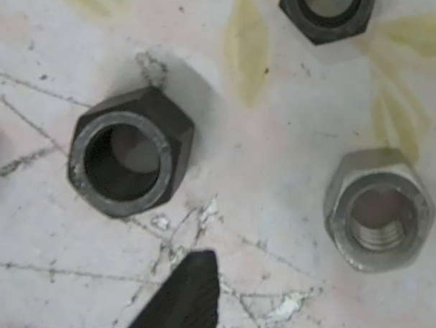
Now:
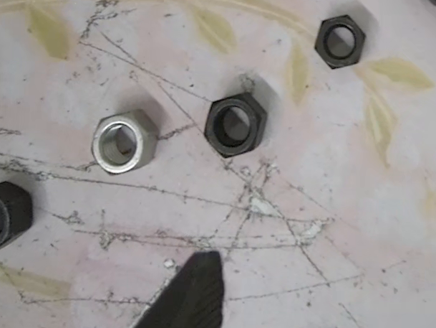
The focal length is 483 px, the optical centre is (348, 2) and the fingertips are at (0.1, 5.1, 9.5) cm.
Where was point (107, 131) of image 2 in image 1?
out of view
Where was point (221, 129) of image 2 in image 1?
[107, 161]
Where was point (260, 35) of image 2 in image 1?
out of view
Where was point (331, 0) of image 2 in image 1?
out of view
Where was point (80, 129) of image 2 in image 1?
out of view
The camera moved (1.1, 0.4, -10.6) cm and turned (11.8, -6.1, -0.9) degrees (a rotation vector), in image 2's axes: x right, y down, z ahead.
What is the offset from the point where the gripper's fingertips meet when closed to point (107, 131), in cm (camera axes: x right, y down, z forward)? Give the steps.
In image 1: out of view, so can't triangulate
Estimated depth ≈ 21.4 cm
Right of the camera ≈ -10.7 cm
Down from the camera ≈ 5.3 cm
From the fingertips = (right, down, depth) - fingertips = (-10.7, 5.3, 21.4) - (0.1, 5.1, 9.5) = (-10.8, 0.2, 11.9) cm
Between the fingers? no
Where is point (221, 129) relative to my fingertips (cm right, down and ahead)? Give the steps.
In image 1: (107, 161)
Lens distortion: small
With the camera's turn undone = (107, 161) rotated by (-11.8, 6.1, 0.9) degrees = (146, 266)
Disparity in y = 266 - 129 = 137 px
Pixels from centre = 266 - 2 = 264 px
Depth = (focal length × move down - pixels from centre × move ahead) / disparity = (483 × 0.4 - 264 × (-10.6)) / 137 = (193.2 - (-2798.4)) / 137 = 2991.6 / 137 = 21.8 cm
Right of the camera ≈ -5.7 cm
Down from the camera ≈ 5.3 cm
From the fingertips = (right, down, depth) - fingertips = (-5.7, 5.3, 21.8) - (0.1, 5.1, 9.5) = (-5.8, 0.2, 12.3) cm
Between the fingers? no
